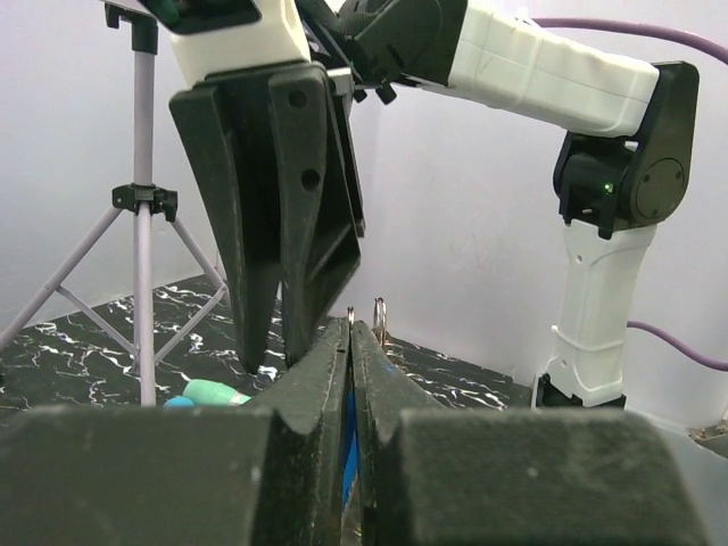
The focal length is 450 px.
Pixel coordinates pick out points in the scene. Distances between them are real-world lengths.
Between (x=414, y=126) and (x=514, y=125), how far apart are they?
0.566 ft

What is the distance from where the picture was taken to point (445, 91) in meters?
0.303

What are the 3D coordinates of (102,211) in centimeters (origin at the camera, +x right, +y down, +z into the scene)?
(-42.7, -11.1, 74.7)

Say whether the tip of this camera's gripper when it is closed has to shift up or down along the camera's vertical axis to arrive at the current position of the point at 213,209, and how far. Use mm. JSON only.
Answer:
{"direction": "up", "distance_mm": 48}

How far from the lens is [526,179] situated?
743mm

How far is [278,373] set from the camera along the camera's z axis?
0.678 metres

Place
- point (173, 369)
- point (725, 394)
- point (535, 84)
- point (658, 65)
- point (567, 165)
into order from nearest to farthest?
point (535, 84) < point (658, 65) < point (567, 165) < point (173, 369) < point (725, 394)

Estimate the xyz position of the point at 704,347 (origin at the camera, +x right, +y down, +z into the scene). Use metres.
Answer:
(0.550, 0.112, 0.693)

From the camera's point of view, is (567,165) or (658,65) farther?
(567,165)

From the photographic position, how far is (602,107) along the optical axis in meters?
0.334

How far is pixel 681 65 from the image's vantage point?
1.067 feet

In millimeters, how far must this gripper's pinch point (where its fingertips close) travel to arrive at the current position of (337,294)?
71

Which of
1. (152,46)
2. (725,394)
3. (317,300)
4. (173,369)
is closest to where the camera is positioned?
(317,300)

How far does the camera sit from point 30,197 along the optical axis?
25.20 inches

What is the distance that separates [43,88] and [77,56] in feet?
0.231

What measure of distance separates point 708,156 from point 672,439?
0.432m

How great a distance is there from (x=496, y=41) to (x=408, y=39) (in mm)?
68

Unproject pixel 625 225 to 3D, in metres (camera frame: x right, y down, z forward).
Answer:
(0.232, -0.044, 0.380)

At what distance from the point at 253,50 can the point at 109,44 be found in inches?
25.35

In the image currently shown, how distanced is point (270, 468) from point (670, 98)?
0.415 meters

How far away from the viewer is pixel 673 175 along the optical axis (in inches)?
14.23

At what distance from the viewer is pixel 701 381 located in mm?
711

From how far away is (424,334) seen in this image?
0.876 metres

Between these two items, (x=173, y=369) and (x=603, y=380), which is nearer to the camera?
(x=603, y=380)

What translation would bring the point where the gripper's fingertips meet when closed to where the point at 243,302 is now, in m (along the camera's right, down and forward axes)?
(-0.047, -0.007, 0.045)

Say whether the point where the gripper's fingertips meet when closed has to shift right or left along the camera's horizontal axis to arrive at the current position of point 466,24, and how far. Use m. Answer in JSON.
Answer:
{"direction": "right", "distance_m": 0.071}

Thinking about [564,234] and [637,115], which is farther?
[564,234]
